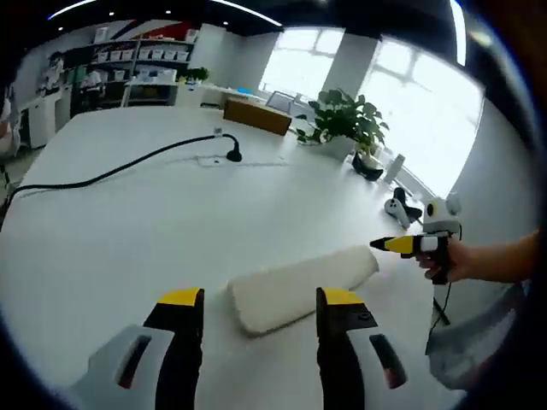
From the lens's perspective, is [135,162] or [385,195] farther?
[385,195]

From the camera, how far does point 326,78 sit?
2.40 metres

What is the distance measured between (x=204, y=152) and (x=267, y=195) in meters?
0.19

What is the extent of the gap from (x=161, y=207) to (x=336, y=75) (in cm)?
322.8

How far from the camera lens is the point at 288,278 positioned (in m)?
0.19

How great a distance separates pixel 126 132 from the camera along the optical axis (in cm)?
36.5

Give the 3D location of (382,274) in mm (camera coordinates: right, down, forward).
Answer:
(221, 131, 278)

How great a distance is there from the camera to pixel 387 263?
0.31 m

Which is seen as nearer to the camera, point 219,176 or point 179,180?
point 179,180

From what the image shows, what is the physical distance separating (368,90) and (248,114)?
8.046 ft

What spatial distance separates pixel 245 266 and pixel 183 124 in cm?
54.6

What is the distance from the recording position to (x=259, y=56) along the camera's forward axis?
11.778 ft

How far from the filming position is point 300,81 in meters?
2.97

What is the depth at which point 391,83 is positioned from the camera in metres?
1.68

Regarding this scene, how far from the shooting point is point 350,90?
2158mm

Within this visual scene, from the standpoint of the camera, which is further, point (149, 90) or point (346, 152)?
point (149, 90)

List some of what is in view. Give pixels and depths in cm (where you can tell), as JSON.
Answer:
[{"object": "brown box", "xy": [256, 115], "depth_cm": 74.4}, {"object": "white table", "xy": [154, 231], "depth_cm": 19.3}, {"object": "plug", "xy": [232, 155], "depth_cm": 40.5}, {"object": "potted plant", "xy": [342, 120], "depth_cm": 75.9}, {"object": "black cable", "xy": [102, 175]}]

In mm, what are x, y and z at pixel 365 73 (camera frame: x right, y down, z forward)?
(1490, -2029, 1873)
